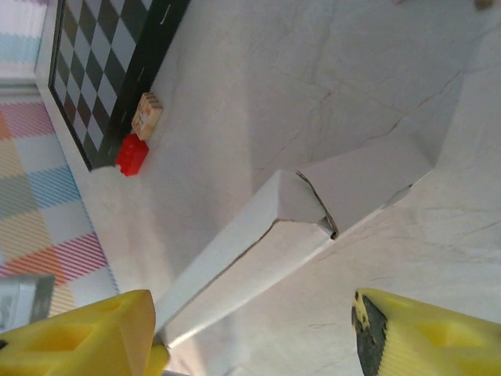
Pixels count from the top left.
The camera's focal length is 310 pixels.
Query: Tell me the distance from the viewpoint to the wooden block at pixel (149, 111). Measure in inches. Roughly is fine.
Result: 15 in.
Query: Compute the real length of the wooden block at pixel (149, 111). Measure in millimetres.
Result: 62 mm.
